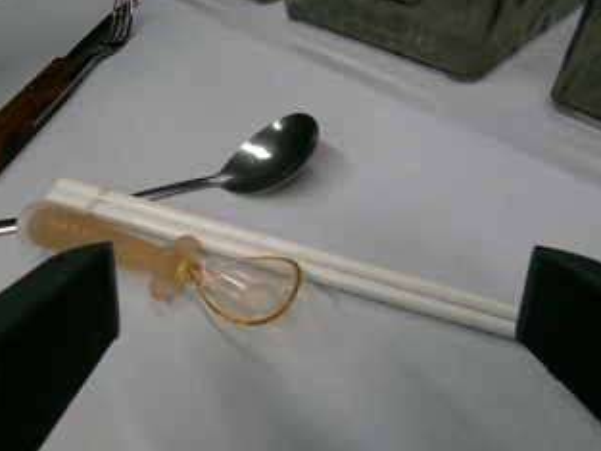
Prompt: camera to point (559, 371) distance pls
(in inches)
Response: roughly 3.3 in

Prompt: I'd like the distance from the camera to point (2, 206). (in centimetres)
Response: roughly 20.3 cm

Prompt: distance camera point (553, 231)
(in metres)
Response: roughly 0.153 m

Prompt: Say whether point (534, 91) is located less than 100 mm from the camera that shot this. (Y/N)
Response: N

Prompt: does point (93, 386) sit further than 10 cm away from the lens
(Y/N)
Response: Y

